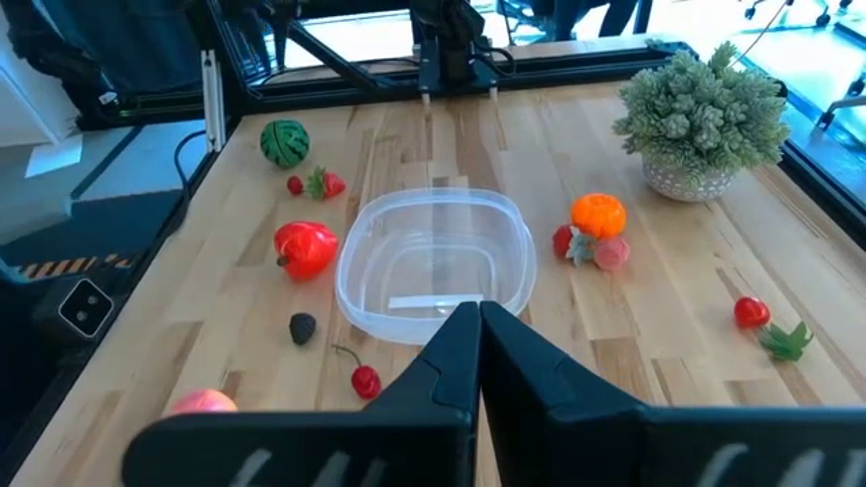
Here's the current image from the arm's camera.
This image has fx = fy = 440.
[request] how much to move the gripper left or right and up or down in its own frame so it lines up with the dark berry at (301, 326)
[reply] 0.136 metres to the left and 0.148 metres down
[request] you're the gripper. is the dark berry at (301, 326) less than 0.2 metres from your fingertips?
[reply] no
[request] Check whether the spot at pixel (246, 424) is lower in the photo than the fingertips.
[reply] yes
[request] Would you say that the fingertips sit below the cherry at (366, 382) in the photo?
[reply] no
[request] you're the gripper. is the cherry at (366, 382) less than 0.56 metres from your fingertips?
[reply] yes
